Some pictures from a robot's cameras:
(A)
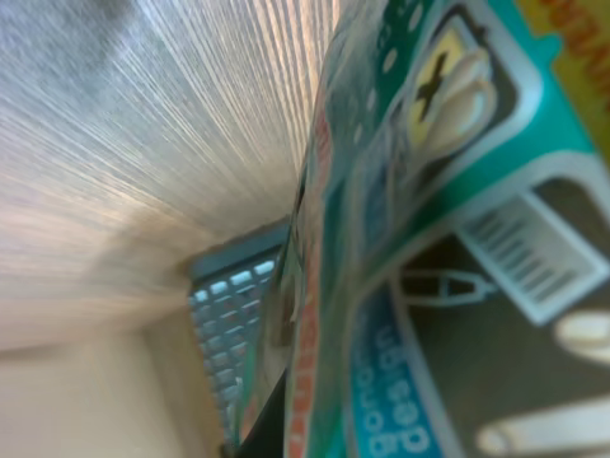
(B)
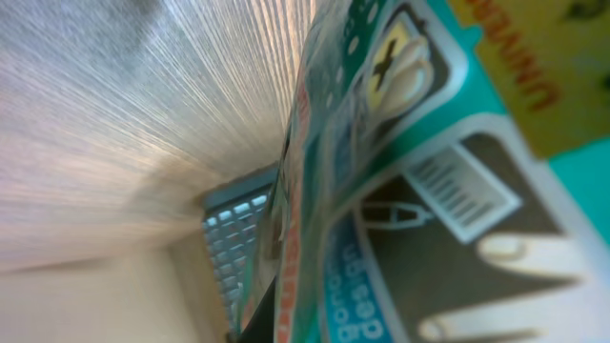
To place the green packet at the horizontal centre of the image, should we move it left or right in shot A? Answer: left
